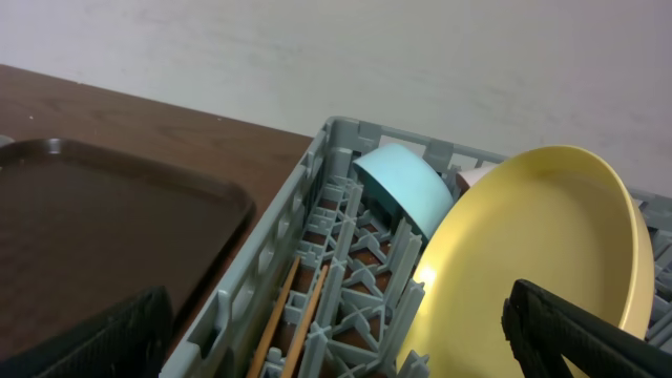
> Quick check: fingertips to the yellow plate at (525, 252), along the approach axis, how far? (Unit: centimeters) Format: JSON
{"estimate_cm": 11.6}
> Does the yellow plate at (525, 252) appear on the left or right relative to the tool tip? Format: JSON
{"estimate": "right"}
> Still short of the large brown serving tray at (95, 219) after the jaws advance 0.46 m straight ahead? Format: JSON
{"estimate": false}
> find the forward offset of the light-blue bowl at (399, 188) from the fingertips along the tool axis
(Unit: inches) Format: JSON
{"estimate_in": 8.1}
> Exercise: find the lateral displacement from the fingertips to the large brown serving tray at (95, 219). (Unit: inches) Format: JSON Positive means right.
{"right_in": -9.5}
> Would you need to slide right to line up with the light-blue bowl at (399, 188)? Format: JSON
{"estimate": true}
